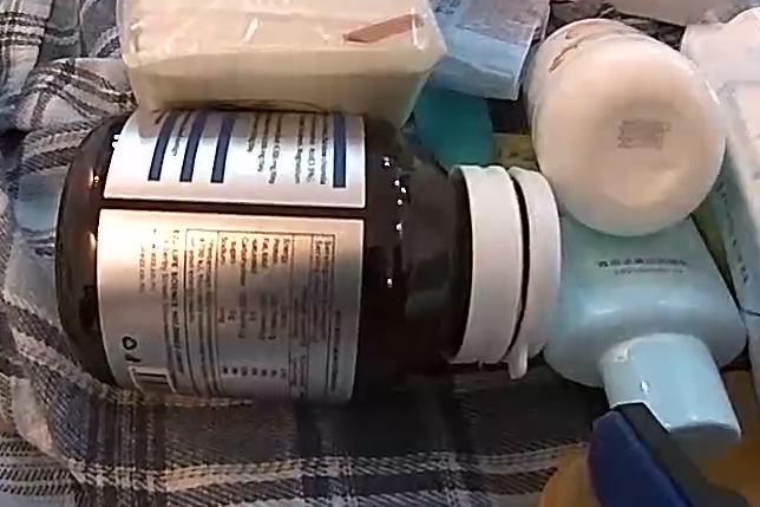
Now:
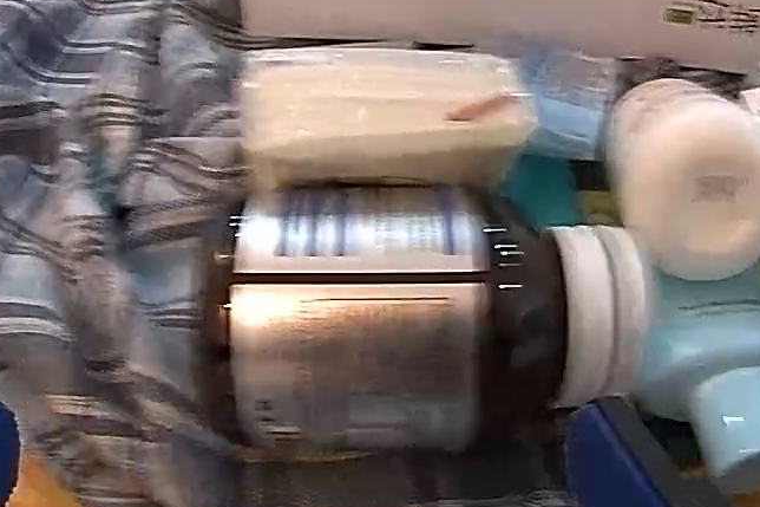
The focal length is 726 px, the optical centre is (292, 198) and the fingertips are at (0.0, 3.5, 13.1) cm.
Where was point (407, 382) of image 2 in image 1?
[287, 325]
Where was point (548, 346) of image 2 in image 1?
[448, 296]
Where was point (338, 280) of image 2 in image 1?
[215, 210]
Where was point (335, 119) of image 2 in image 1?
[224, 35]
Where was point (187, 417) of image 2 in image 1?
[59, 353]
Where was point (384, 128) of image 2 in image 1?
[276, 46]
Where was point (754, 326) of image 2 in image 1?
[678, 289]
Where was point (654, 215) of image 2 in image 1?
[572, 159]
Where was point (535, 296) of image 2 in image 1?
[436, 239]
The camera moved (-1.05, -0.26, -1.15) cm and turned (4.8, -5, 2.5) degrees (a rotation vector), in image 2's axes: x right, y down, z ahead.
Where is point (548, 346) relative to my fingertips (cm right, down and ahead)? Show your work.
Match in image 1: (448, 296)
Lens distortion: too large to triangulate
Estimated depth: about 12.8 cm
Right of the camera: about 4.8 cm
Down from the camera: about 2.8 cm
Offset = (right, down, depth) - fingertips = (4.8, 2.8, 12.8) - (0.0, 3.5, 13.1) = (4.8, -0.7, -0.3) cm
Between the fingers? maybe
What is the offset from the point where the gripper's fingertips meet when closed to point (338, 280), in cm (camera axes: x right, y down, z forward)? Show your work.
Match in image 1: (215, 210)
Lens distortion: small
With the camera's turn undone = (215, 210) rotated by (-4.8, 5, -2.5) degrees = (280, 273)
Disparity in x = 280 - 338 = -58 px
Pixels from centre = 280 - 292 = -12 px
Depth = (focal length * move right - pixels from centre * move ahead) / disparity = (726 * (-1.05) - (-12) * (-1.15)) / (-58) = (-762.3 - 13.8) / (-58) = -776.1 / (-58) = 13.4 cm
Right of the camera = (x - centre x) * depth / focal length = (338 - 292) * 13.4 / 726 = 0.8 cm
Down from the camera = (y - centre y) * depth / focal length = (280 - 198) * 13.4 / 726 = 1.5 cm
Offset = (right, down, depth) - fingertips = (0.8, 1.5, 13.4) - (0.0, 3.5, 13.1) = (0.8, -2.0, 0.3) cm
Between the fingers? maybe
